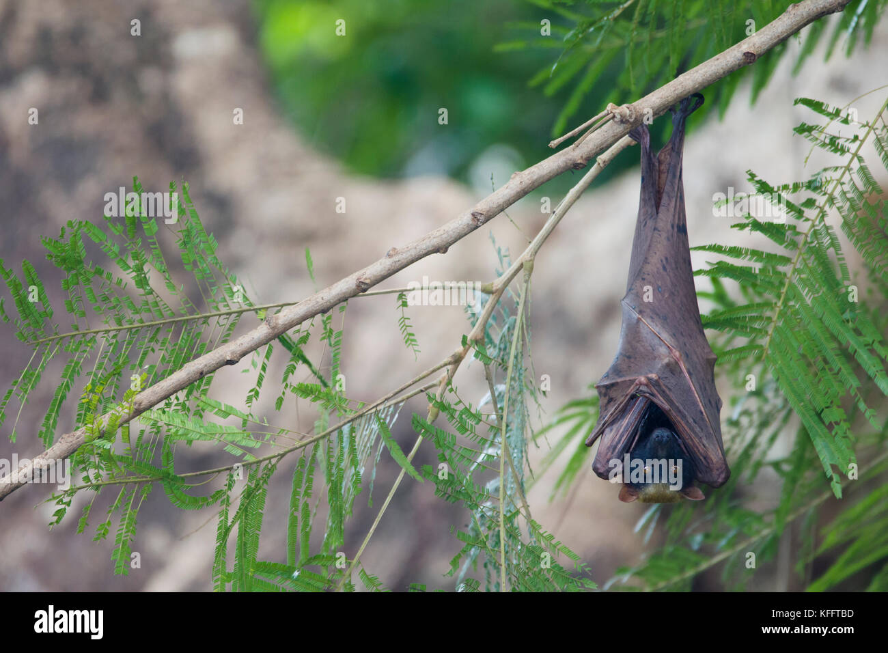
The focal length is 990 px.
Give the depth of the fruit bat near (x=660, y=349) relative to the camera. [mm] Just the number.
662
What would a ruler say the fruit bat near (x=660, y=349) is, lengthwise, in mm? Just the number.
270
